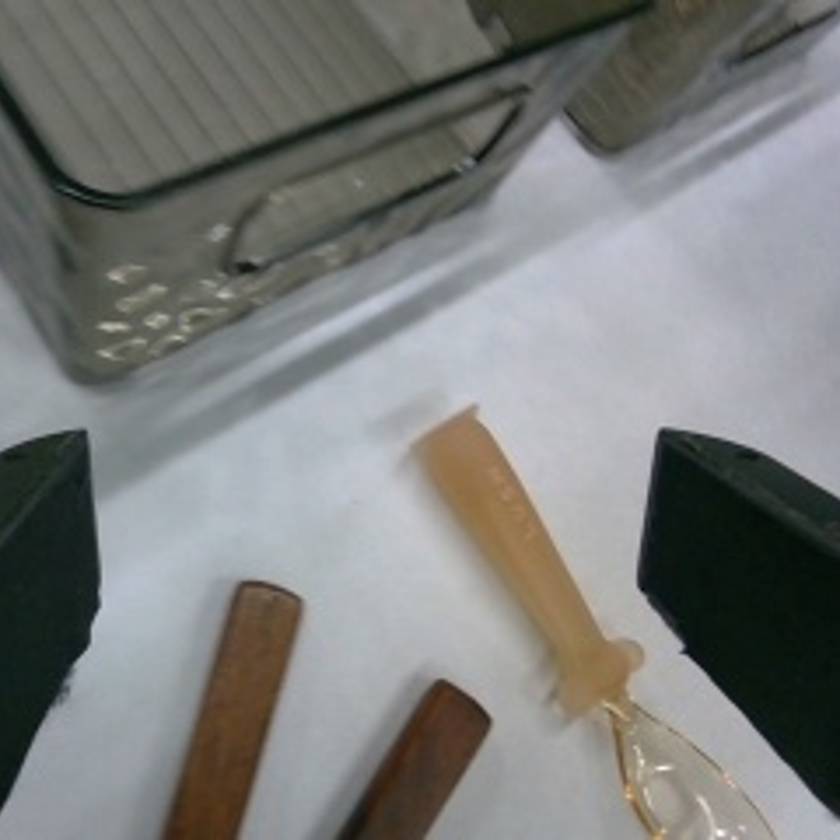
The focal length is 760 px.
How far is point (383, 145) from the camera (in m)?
0.154
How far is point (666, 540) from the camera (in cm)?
9.4
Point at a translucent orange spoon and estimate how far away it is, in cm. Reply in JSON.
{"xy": [691, 803], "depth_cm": 19.0}
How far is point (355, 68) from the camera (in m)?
0.247
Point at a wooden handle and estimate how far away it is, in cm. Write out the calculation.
Position in the image: (236, 708)
Endpoints: (199, 706), (267, 725)
Size in pixels = √((267 - 199)² + (725 - 706)²) = 71 px
Physical size ≈ 1.5 cm
Depth = focal length × physical size / size in pixels = 760 × 1.5 / 71 = 16.1 cm
